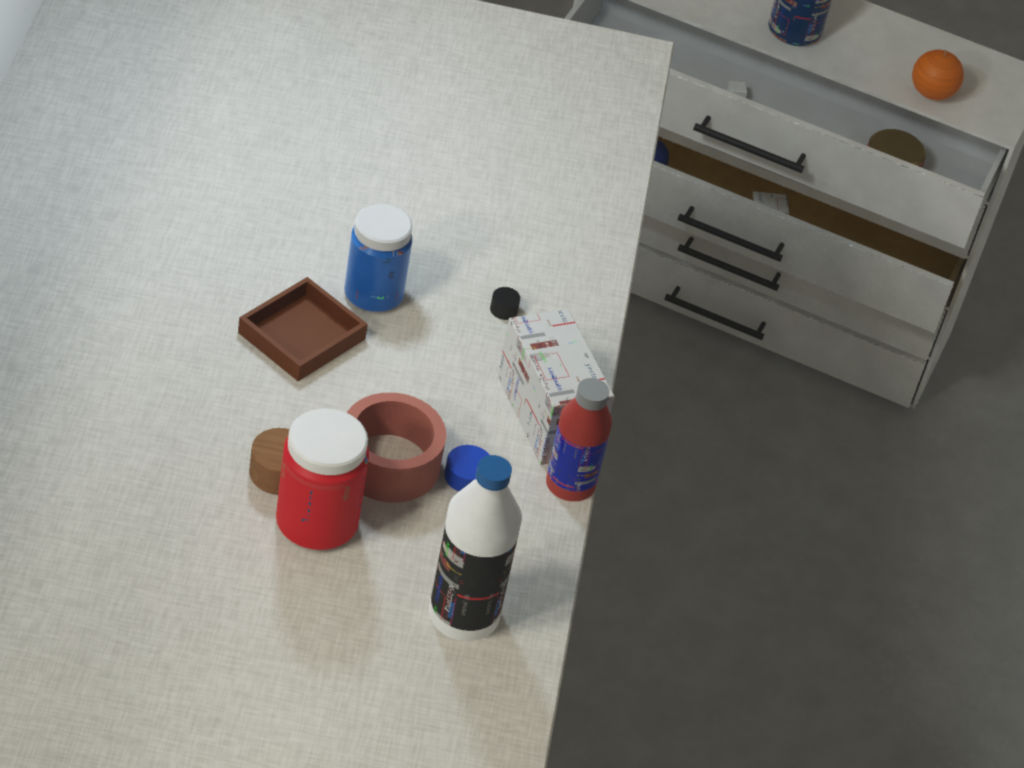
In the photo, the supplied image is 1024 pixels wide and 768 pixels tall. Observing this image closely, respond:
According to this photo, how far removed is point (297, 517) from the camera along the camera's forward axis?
2245 mm

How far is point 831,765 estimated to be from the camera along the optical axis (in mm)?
3343

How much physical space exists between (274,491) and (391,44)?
70.9cm

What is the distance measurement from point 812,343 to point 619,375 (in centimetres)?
30.9

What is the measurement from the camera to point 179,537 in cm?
226.4

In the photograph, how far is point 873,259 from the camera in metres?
3.611

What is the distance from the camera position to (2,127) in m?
2.620

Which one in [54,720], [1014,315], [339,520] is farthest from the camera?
[1014,315]

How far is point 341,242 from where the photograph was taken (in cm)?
257.3

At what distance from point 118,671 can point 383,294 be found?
0.525m

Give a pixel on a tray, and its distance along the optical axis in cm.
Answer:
(302, 328), 247.1 cm

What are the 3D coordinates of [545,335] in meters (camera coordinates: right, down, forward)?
(0.033, -0.047, 2.399)

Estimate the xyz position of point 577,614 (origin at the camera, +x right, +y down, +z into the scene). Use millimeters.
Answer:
(92, 325, 3462)

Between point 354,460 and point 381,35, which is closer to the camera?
point 354,460

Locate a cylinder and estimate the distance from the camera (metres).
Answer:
(463, 465), 2.350 metres

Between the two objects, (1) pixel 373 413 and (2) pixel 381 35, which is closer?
(1) pixel 373 413

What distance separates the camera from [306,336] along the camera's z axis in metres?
2.464

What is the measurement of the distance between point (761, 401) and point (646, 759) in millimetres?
728

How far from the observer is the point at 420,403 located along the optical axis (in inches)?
92.93
